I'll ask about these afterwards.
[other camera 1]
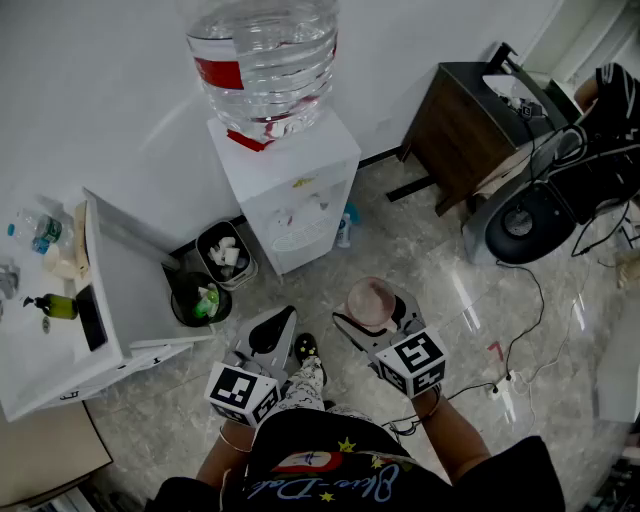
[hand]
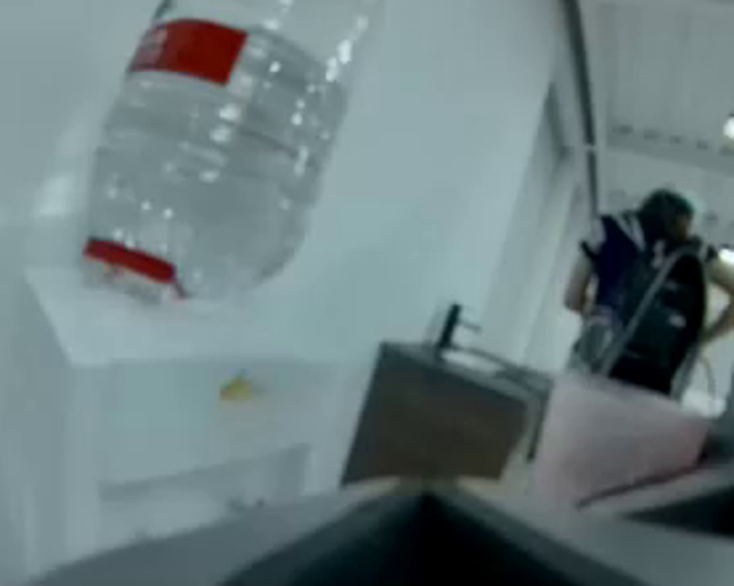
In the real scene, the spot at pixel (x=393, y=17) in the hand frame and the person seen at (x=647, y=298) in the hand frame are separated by 94.0 cm, point to point.
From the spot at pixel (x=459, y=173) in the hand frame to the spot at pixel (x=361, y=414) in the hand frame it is 89.2 cm.
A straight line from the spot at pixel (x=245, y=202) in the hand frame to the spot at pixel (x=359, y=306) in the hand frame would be 73.3 cm long.
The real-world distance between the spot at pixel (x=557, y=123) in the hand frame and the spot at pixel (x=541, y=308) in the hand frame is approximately 164.3 cm.
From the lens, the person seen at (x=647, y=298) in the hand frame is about 82.5 cm away.
